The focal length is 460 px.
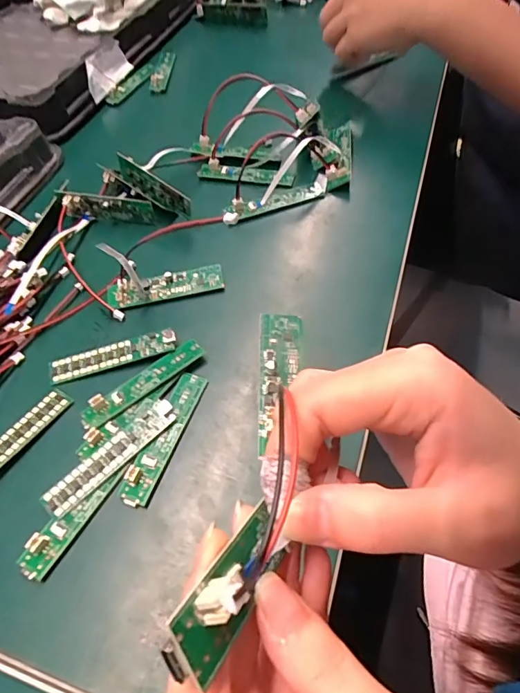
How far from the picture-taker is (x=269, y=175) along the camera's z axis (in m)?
0.391

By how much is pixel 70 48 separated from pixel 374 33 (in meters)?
0.361

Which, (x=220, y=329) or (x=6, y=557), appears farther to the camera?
(x=220, y=329)

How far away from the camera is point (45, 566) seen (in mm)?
237

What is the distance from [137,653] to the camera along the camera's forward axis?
8.56 inches

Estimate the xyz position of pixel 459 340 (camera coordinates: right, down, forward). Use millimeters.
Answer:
(472, -14, 1093)

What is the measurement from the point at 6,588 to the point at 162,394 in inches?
4.97

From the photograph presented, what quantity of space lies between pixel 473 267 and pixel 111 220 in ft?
1.481

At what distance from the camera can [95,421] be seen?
27.9 cm

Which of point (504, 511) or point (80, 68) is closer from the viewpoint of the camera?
point (504, 511)

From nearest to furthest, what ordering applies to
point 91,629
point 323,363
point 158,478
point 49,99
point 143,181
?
point 91,629
point 158,478
point 323,363
point 143,181
point 49,99

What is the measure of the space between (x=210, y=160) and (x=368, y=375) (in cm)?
31.9

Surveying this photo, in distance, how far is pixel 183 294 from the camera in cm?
33.2

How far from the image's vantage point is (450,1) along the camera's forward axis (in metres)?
0.378

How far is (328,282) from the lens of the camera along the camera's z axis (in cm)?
33.8

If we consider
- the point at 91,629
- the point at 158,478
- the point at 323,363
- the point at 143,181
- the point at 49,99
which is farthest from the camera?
the point at 49,99

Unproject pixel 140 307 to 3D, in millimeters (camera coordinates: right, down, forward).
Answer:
(-85, -28, 327)

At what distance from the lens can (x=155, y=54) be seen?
1.751ft

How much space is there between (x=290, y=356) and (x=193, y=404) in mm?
85

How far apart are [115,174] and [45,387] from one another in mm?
194

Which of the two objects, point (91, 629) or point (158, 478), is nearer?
point (91, 629)

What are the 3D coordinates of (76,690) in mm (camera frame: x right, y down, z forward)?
(-84, 157, 211)

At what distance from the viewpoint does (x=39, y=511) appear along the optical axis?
253 millimetres
